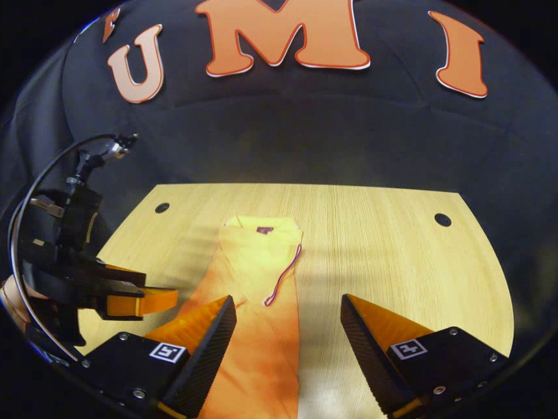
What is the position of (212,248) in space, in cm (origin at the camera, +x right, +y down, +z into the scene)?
(-14.7, 9.7, 43.5)

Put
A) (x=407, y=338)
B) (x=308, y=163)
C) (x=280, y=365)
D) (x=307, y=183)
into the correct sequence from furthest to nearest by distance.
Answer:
1. (x=307, y=183)
2. (x=308, y=163)
3. (x=280, y=365)
4. (x=407, y=338)

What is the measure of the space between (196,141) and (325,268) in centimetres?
51.9

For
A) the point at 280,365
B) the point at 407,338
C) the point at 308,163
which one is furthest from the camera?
the point at 308,163

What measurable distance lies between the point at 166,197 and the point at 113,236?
0.24 m

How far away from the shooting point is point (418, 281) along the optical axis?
308 millimetres

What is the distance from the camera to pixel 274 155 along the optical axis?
55.6 cm

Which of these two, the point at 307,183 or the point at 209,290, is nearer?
the point at 209,290

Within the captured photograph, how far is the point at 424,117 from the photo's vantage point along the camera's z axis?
34.5 centimetres

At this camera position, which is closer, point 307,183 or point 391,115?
point 391,115

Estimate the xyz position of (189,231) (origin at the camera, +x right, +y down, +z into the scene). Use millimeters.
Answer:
(-227, 63, 493)

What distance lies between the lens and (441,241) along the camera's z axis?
36.7cm

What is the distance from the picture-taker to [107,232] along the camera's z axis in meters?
0.72

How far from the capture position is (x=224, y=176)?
2.160 feet

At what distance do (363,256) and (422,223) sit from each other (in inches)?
7.94

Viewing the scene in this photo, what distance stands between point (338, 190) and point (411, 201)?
216 millimetres

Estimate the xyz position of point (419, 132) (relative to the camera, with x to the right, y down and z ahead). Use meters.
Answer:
(0.334, -0.212, 0.383)

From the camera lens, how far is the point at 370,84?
1.078ft

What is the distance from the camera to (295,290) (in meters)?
0.33

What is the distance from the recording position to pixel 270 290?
1.075 feet

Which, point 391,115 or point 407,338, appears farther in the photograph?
point 391,115

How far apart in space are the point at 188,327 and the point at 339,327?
0.26 m

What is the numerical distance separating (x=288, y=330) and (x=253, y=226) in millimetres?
284
